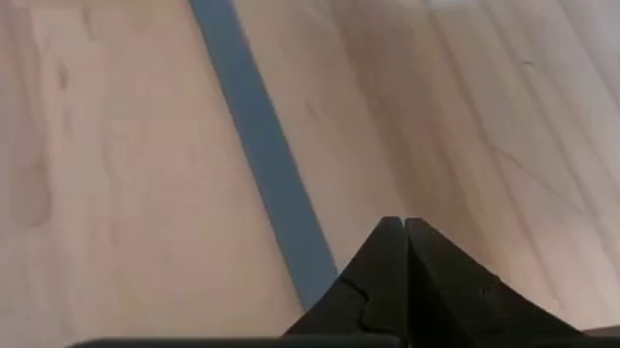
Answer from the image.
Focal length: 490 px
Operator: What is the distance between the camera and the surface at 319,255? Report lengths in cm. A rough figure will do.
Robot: It's roughly 16 centimetres from the lens.
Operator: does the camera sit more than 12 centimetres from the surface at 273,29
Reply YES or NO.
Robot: YES
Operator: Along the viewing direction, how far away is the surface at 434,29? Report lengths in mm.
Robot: Somewhere near 218 millimetres.
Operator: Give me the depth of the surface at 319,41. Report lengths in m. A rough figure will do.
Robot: Around 0.20 metres.
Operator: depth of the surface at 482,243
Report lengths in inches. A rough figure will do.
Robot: The camera is 7 inches from the surface at 482,243.
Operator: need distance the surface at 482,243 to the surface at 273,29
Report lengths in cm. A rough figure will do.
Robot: Around 12 centimetres.
